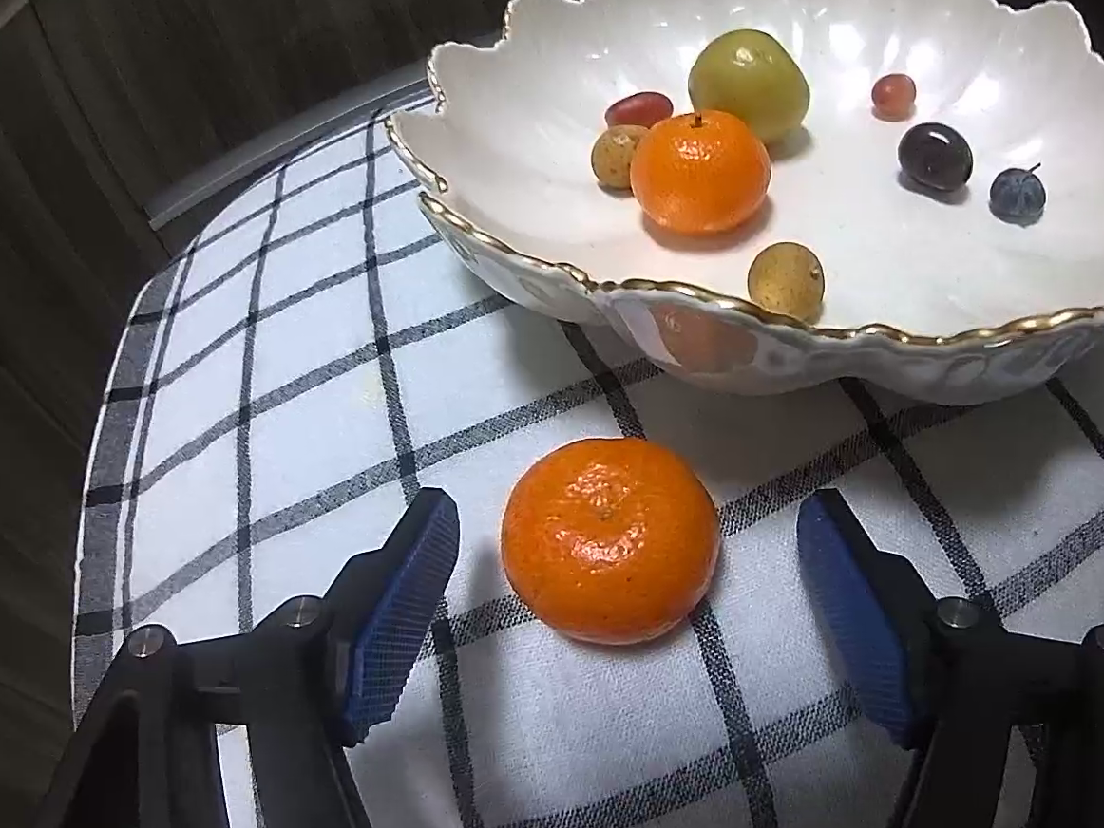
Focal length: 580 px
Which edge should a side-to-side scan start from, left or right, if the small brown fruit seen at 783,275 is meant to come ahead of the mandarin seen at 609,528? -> right
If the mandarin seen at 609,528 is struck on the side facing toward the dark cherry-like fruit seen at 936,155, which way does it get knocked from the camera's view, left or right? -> left
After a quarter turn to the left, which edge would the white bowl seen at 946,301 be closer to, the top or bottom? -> top
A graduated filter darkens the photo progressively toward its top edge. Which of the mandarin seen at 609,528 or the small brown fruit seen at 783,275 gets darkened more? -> the small brown fruit
